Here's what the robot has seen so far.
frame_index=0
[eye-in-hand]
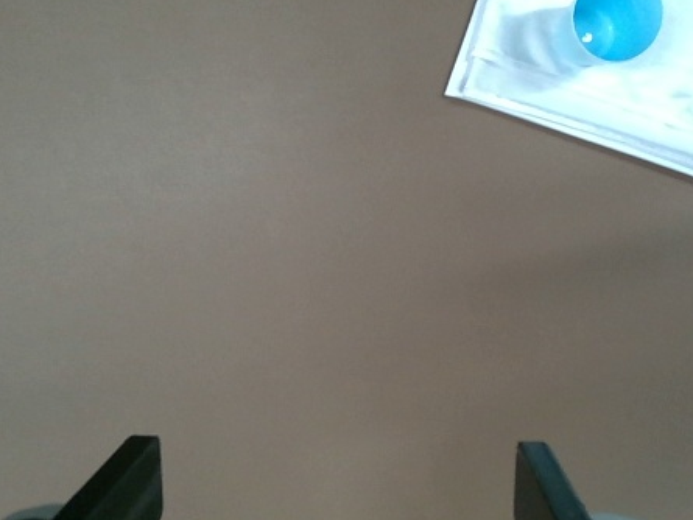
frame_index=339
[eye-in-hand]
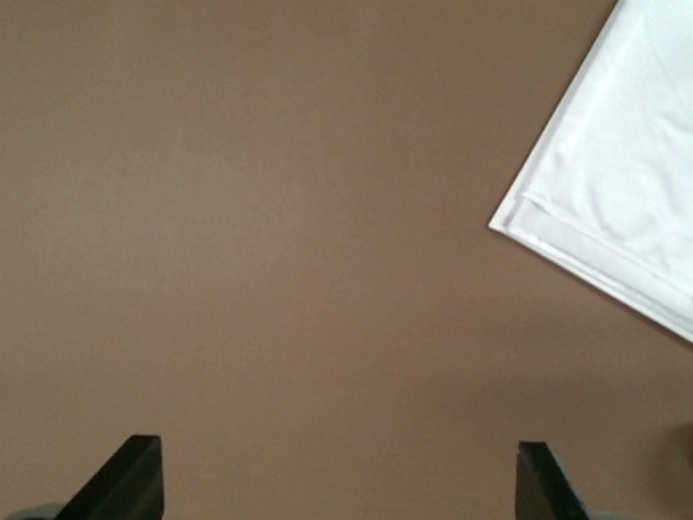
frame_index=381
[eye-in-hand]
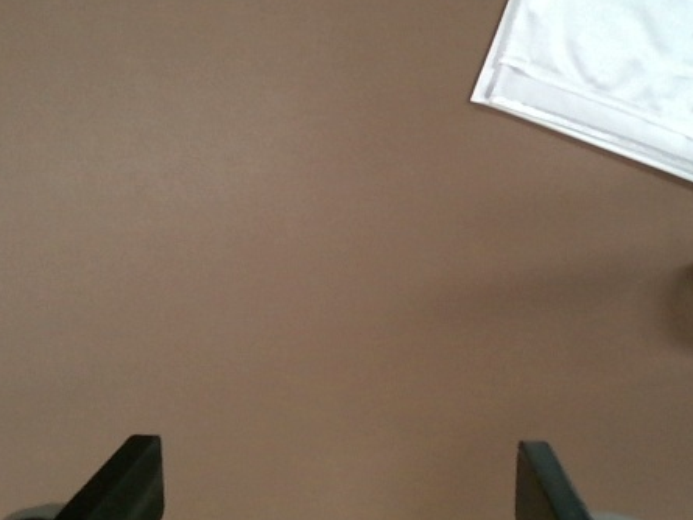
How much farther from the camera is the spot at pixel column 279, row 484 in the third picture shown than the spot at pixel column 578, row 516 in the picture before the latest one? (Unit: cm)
52.8

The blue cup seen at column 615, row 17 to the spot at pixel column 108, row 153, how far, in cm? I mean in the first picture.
49.3

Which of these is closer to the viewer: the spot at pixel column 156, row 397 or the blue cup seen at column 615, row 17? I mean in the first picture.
blue cup seen at column 615, row 17

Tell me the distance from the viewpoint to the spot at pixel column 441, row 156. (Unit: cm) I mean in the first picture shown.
58.7

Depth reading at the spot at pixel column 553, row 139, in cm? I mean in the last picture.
58.0

